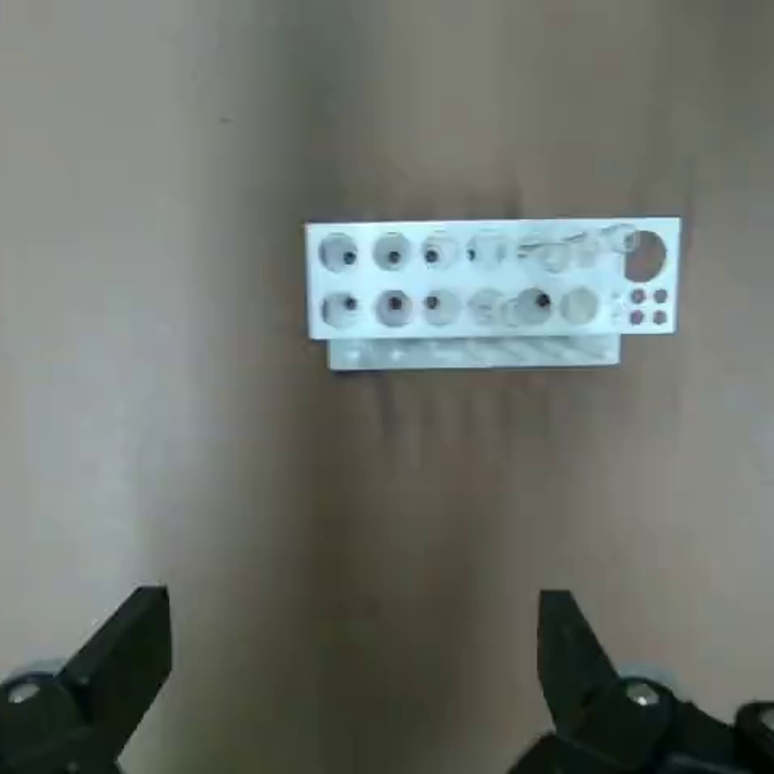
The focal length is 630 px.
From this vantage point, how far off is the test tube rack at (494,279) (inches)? 14.7 in
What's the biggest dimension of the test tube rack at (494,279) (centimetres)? 22.4 cm
